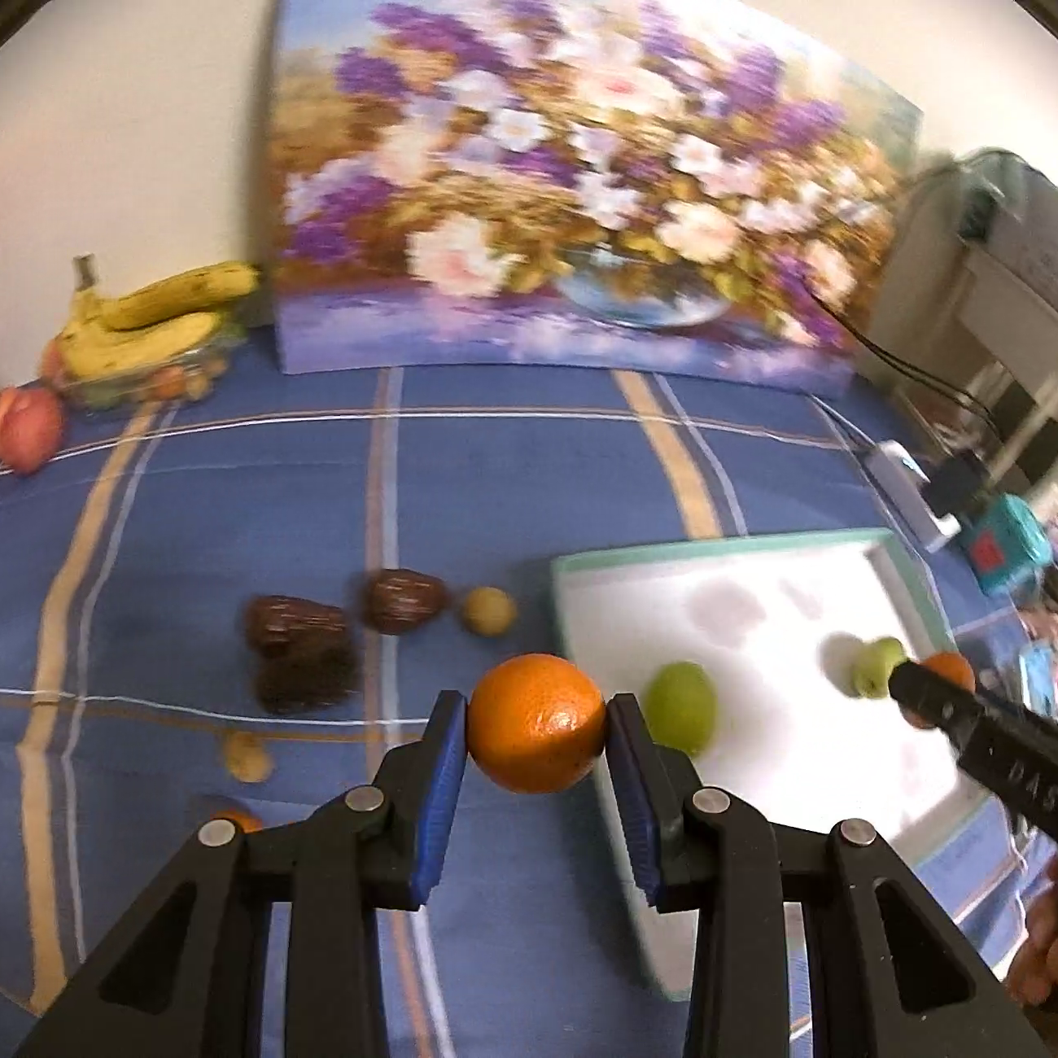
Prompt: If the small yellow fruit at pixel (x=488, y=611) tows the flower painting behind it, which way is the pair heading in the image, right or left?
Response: Left

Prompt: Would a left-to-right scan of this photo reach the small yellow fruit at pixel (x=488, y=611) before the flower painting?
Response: Yes

